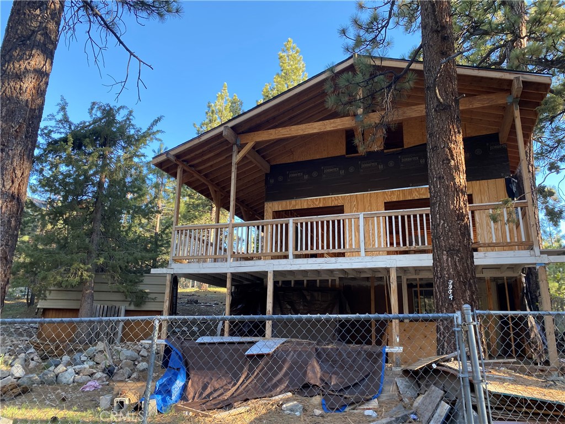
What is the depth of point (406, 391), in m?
4.695
